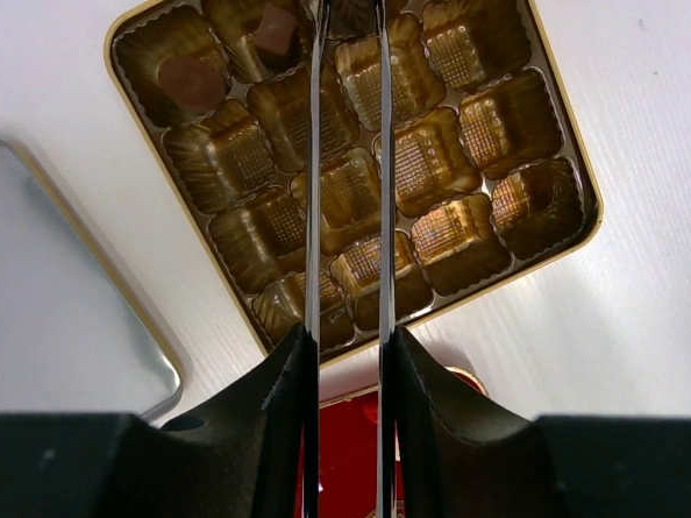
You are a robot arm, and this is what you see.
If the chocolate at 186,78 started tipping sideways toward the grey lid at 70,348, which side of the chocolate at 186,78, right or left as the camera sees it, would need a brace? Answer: left
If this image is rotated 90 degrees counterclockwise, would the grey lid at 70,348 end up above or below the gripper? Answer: below
